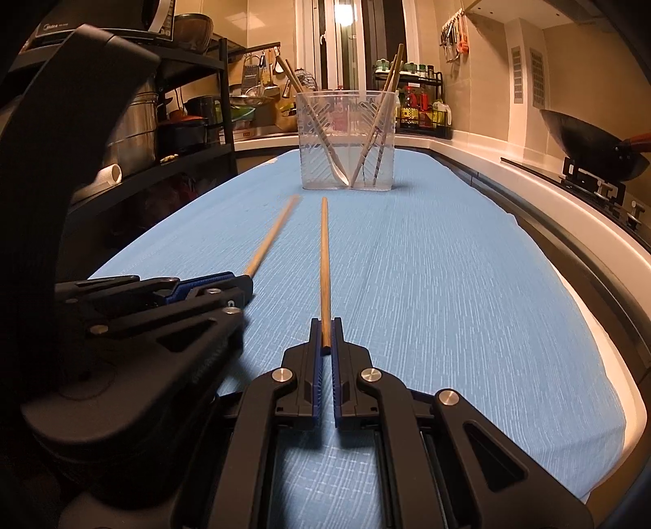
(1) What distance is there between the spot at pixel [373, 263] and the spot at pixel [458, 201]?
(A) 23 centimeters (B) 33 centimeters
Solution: (A)
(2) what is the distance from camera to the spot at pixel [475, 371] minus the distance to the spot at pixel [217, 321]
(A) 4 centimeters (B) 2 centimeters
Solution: (B)
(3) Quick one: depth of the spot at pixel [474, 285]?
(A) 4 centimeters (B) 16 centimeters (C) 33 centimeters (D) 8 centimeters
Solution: (B)
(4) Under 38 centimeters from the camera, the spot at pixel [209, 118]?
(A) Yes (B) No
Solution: (B)
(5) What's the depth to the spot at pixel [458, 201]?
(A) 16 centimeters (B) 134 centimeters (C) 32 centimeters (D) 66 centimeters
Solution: (C)
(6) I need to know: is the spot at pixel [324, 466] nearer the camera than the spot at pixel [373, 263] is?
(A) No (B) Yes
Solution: (B)
